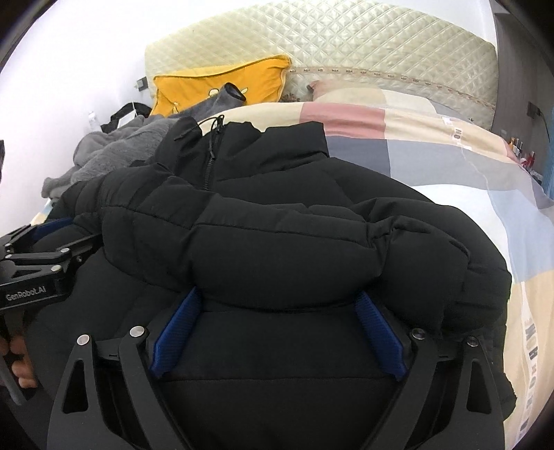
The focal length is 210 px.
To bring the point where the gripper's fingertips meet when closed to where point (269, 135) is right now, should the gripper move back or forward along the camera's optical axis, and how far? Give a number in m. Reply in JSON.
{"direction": "forward", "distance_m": 0.084}

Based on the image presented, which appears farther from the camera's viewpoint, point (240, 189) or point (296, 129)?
point (296, 129)

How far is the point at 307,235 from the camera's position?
88 mm

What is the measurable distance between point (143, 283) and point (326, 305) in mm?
100

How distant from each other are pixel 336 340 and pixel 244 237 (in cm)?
5.9

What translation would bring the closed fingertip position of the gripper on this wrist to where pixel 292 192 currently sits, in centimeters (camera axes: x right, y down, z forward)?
(1.2, -6.6, 3.6)

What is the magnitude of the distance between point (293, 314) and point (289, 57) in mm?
820

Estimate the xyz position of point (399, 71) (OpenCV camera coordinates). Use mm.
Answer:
(465, -600, 530)

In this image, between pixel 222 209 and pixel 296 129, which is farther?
pixel 296 129

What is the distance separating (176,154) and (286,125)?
26.6 centimetres

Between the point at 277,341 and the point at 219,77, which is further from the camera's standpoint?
the point at 219,77

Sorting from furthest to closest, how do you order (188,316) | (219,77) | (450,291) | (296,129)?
(219,77) > (296,129) > (188,316) > (450,291)

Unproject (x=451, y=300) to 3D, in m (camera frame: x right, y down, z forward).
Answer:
(0.072, 0.029, 0.062)

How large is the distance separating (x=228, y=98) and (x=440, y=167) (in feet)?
1.90

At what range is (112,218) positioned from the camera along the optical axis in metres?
0.10

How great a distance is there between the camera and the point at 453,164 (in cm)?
26.2

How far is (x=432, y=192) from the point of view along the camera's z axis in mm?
229

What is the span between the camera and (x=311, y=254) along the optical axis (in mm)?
86

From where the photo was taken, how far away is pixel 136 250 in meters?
0.10

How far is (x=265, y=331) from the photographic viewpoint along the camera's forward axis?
0.09m

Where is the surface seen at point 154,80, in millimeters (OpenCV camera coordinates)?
(-563, -700, 688)

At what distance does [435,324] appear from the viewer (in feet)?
0.21

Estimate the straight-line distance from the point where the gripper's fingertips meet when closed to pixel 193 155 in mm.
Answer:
170

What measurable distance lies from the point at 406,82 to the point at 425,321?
884mm

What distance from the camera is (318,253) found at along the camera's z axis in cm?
8.6

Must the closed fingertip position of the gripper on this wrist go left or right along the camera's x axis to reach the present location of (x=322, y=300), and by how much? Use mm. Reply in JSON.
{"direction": "right", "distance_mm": 20}

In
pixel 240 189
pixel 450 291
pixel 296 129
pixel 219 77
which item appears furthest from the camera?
pixel 219 77
